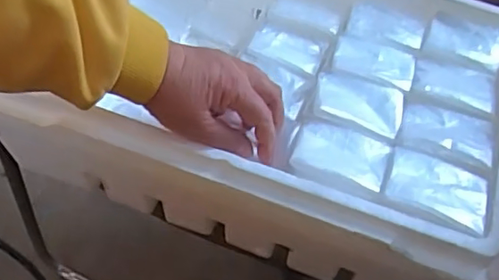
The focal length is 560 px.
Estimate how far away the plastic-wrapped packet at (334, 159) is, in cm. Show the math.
Endpoints: (296, 140), (386, 167)
Real span ~ 8.3 cm
Apparent span = sqrt((386 - 296)**2 + (167 - 140)**2) = 94 px
Distance from the camera = focal length * real span / apparent span = 560 * 8.3 / 94 = 49.4 cm
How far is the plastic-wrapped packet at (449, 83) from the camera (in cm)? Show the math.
Endpoints: (415, 71), (495, 96)
Real span ~ 8.4 cm
Apparent span = sqrt((495 - 415)**2 + (96 - 71)**2) = 84 px
Distance from the camera = focal length * real span / apparent span = 560 * 8.4 / 84 = 56.0 cm
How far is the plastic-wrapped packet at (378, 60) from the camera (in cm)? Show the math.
Endpoints: (335, 49), (414, 73)
Real span ~ 8.4 cm
Apparent span = sqrt((414 - 335)**2 + (73 - 49)**2) = 83 px
Distance from the camera = focal length * real span / apparent span = 560 * 8.4 / 83 = 56.7 cm
